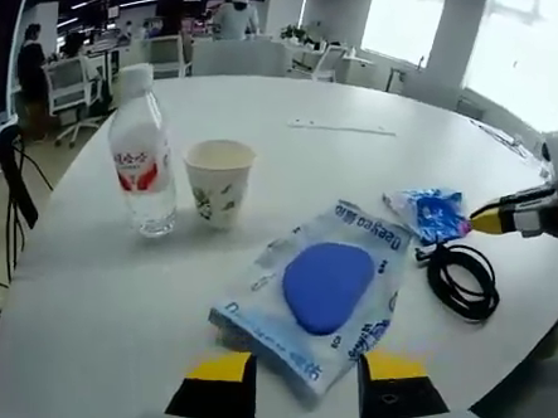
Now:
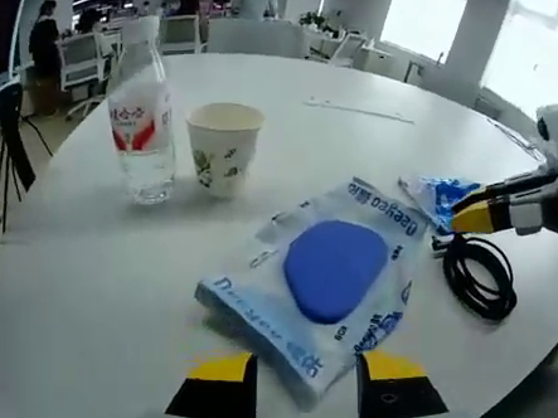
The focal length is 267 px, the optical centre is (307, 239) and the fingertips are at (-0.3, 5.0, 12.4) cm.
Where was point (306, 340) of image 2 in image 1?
[306, 350]
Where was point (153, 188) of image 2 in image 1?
[157, 222]
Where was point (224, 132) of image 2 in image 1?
[220, 171]
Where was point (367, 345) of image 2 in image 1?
[359, 350]
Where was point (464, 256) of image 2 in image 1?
[447, 263]
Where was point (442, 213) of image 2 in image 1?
[426, 224]
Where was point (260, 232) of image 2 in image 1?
[258, 258]
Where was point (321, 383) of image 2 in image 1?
[322, 385]
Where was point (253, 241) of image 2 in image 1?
[253, 267]
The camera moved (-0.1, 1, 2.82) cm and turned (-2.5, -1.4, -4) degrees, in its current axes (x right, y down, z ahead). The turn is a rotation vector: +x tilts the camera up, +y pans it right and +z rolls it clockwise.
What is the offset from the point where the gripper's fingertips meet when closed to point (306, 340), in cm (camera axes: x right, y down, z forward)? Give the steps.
Match in image 1: (306, 350)
Lens distortion: small
Corrected for the turn = (306, 350) rotated by (2.5, 1.4, 4) degrees = (305, 336)
Shift in y = 336 - 340 = -4 px, too small to triangulate
Depth ≈ 16.7 cm
Right of the camera ≈ -0.1 cm
Down from the camera ≈ 6.6 cm
Offset = (right, down, depth) - fingertips = (-0.1, 6.6, 16.7) - (-0.3, 5.0, 12.4) = (0.2, 1.6, 4.3) cm
Is that point where the fingertips would close? no
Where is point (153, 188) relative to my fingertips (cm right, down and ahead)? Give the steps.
Match in image 1: (157, 222)
Lens distortion: too large to triangulate
Depth ≈ 21.7 cm
Right of the camera ≈ -14.5 cm
Down from the camera ≈ -4.9 cm
Offset = (right, down, depth) - fingertips = (-14.5, -4.9, 21.7) - (-0.3, 5.0, 12.4) = (-14.2, -9.9, 9.3) cm
Is that point where the fingertips would close? no
